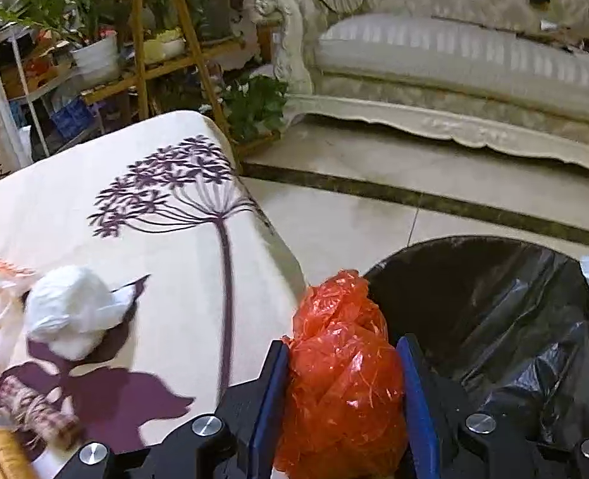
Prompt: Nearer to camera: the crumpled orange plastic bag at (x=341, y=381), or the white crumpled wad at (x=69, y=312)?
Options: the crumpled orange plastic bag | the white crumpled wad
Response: the crumpled orange plastic bag

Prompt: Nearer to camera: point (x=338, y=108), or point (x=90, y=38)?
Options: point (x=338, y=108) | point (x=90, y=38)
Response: point (x=90, y=38)

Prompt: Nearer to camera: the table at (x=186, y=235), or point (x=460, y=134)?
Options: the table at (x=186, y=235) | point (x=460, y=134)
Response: the table at (x=186, y=235)

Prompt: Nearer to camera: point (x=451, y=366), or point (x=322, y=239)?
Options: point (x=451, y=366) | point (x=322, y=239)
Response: point (x=451, y=366)

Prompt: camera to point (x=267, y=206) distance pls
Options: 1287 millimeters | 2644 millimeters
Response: 1287 millimeters

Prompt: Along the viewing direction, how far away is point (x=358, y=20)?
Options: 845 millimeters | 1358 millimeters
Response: 1358 millimeters

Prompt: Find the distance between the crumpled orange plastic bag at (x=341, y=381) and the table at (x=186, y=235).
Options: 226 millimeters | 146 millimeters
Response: 146 millimeters

